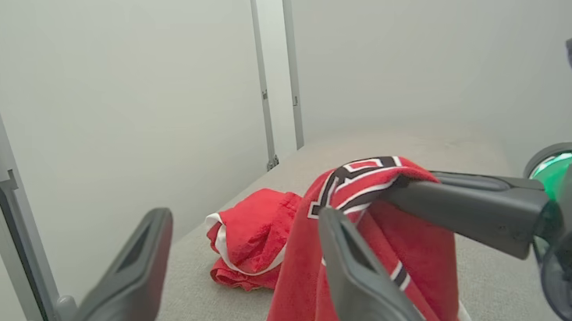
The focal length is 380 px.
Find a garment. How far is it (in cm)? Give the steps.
Location: (247, 228)
Opposite edges: (230, 286), (259, 190)
Apparent span = sqrt((259 - 230)**2 + (286 - 190)**2) = 100 px
True span ~ 11.9 cm
Distance from the camera = focal length * true span / apparent span = 380 * 11.9 / 100 = 45.2 cm
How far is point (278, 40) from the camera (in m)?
1.308
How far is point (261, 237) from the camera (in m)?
0.407
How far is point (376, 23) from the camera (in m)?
1.112
